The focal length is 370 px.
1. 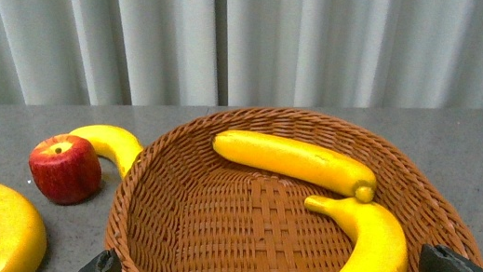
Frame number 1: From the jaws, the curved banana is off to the right as seen in the photo.
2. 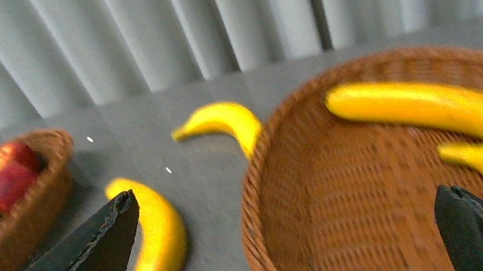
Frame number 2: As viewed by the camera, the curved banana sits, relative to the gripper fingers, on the left.
